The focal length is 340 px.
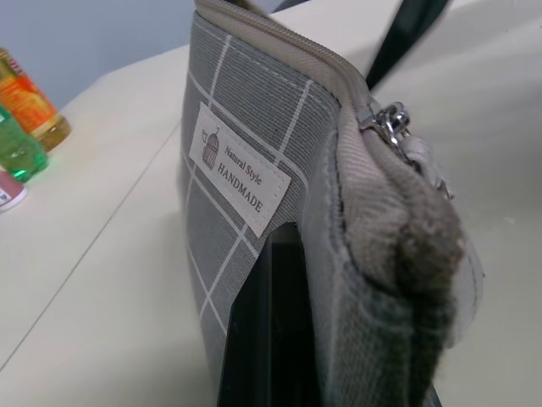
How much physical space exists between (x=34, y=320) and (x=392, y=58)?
25.8cm

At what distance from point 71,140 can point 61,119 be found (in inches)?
1.87

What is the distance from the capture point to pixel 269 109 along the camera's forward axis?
108 mm

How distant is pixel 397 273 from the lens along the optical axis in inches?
2.24

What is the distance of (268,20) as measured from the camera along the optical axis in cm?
11.3

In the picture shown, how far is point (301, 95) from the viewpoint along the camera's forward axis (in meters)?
0.10

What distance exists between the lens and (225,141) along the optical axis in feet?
0.44

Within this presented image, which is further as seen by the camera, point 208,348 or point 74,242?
point 74,242

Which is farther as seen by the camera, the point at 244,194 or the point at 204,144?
the point at 204,144

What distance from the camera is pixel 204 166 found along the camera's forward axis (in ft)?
0.49

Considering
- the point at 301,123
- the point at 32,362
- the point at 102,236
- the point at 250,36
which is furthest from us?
the point at 102,236

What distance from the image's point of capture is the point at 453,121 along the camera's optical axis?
0.19 meters

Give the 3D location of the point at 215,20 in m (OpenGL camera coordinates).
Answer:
(-0.022, 0.074, -0.134)

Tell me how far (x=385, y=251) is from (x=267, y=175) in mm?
60

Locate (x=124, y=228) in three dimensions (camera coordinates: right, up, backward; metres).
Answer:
(-0.112, -0.019, -0.256)

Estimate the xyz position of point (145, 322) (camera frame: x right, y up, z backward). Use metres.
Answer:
(-0.064, -0.061, -0.171)

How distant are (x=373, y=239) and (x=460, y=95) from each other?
19.1 cm

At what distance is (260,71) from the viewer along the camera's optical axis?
11.2 centimetres

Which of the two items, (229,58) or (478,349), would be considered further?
(229,58)

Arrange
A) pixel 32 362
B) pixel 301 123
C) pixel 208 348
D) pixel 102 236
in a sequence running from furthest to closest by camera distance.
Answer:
pixel 102 236 > pixel 32 362 > pixel 208 348 > pixel 301 123

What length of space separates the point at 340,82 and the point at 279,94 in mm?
24

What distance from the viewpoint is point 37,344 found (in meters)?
0.20

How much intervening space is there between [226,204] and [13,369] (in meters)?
0.17
